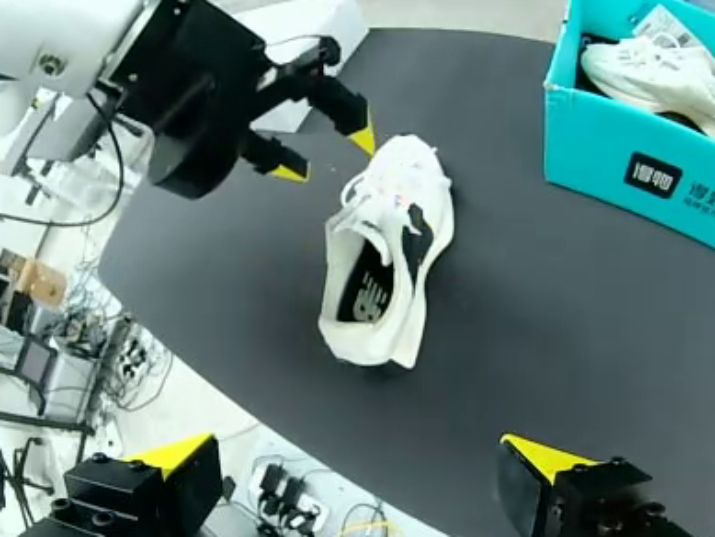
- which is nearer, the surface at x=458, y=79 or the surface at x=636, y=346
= surface at x=636, y=346
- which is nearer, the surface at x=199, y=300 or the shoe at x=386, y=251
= shoe at x=386, y=251
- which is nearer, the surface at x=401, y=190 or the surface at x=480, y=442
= surface at x=480, y=442
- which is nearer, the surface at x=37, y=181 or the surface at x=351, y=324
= surface at x=351, y=324
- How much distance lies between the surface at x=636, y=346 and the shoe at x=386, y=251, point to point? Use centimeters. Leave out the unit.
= 28.4
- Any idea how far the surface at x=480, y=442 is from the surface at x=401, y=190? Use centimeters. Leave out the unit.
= 28.0
